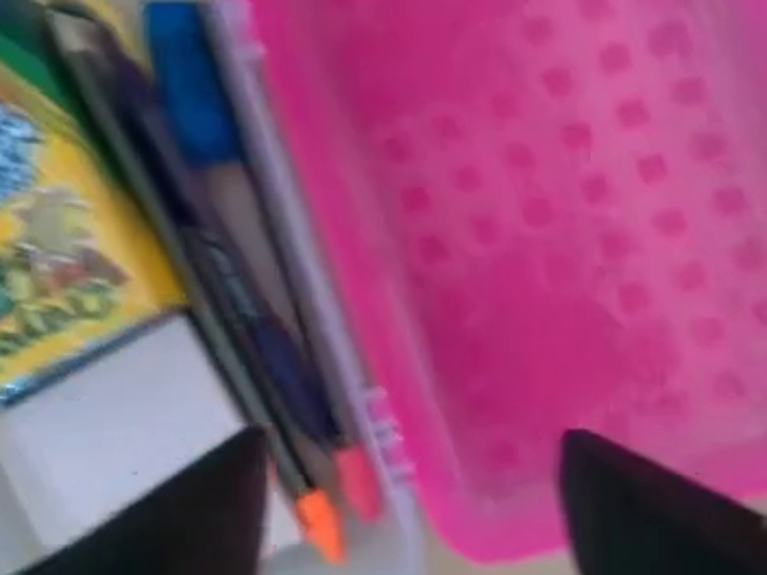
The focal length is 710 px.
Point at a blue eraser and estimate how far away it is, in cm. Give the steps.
Position in the image: (199, 107)
Edges: (164, 2), (215, 164)
Span in pixels = sqrt((215 - 164)^2 + (164 - 2)^2) = 170 px
Actual span: about 5.3 cm
Depth = focal length * actual span / span in pixels = 710 * 5.3 / 170 = 22.1 cm
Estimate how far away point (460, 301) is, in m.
0.221
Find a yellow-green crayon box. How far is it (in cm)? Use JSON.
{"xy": [5, 236], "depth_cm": 18.8}
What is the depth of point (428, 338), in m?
0.222
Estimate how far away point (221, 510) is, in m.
0.080
